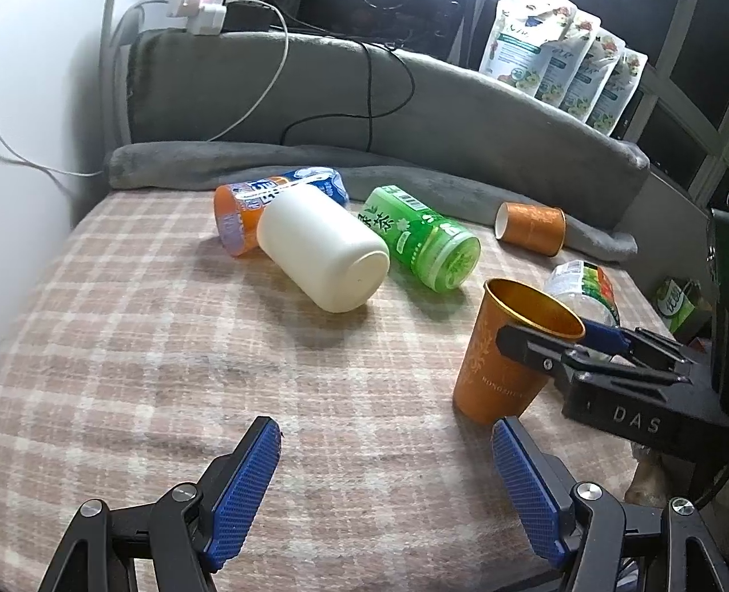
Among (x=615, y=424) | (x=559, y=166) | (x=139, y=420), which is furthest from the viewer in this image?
(x=559, y=166)

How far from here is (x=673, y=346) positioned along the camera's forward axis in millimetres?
155

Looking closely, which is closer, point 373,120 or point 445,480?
point 445,480

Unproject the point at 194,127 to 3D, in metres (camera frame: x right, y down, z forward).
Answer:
(-0.223, -0.223, 0.385)

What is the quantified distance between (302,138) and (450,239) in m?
0.251

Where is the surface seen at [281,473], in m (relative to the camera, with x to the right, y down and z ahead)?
(-0.048, 0.098, 0.175)

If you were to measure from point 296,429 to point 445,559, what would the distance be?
11.7 centimetres

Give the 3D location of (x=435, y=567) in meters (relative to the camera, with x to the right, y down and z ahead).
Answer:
(0.037, 0.147, 0.148)

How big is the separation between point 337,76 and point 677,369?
1.421 ft

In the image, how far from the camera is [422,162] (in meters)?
0.452

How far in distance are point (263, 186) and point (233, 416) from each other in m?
0.194

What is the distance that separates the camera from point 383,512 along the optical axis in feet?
0.554

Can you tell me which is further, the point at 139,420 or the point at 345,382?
the point at 345,382

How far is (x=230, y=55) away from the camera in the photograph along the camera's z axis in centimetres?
32.9

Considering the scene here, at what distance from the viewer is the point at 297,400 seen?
0.214 metres

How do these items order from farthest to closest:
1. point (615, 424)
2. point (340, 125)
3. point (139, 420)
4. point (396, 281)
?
point (340, 125), point (396, 281), point (139, 420), point (615, 424)

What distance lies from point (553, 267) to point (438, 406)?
313mm

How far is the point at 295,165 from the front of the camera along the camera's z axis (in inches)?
15.96

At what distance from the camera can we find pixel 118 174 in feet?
1.115

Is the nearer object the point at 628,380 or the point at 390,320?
the point at 628,380

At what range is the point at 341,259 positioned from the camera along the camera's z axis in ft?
0.783

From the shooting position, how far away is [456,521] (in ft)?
0.557

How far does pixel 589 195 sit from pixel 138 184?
2.185 feet
